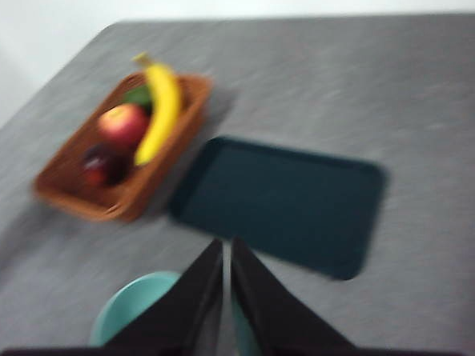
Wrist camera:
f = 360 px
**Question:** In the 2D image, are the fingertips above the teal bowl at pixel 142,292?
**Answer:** Yes.

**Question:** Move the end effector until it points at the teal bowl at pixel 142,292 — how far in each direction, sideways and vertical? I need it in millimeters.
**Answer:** 91 mm to the left and 207 mm down.

